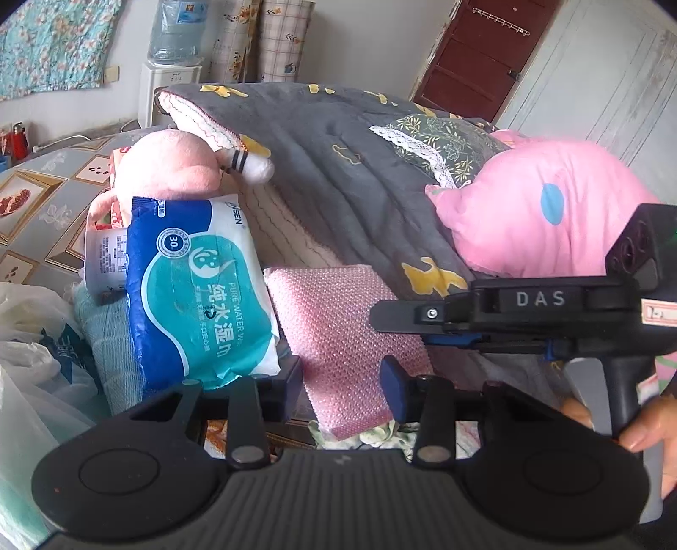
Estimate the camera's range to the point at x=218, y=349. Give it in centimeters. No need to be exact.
approx. 16 cm

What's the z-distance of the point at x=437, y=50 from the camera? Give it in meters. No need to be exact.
approx. 1.97 m

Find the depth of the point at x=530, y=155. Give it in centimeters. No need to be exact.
approx. 33 cm

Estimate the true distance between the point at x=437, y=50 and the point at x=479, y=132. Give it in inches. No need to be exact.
approx. 83 in

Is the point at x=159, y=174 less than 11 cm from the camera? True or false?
false

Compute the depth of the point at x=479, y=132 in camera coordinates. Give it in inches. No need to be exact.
approx. 25 in

